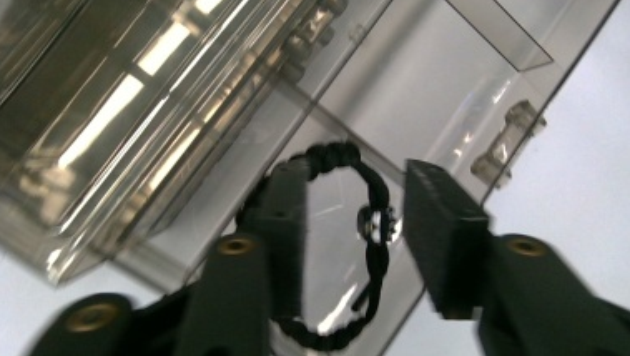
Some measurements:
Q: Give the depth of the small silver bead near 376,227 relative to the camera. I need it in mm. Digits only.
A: 135
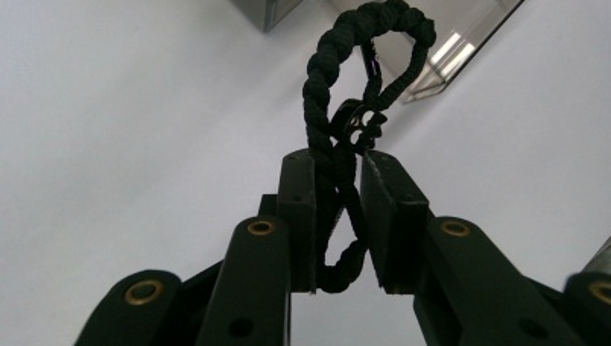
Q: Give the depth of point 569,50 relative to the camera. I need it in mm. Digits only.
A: 253
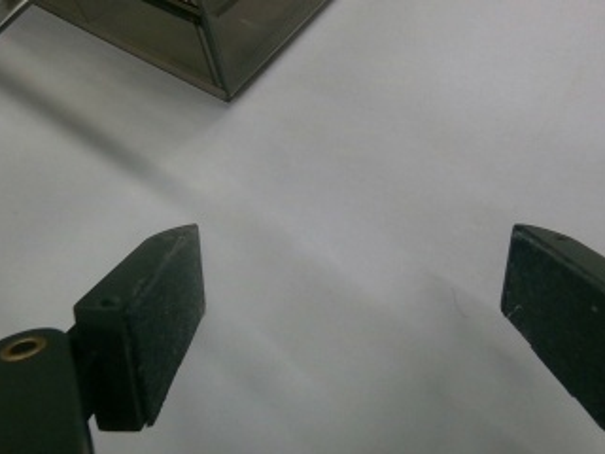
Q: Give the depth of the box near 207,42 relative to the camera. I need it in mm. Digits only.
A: 138
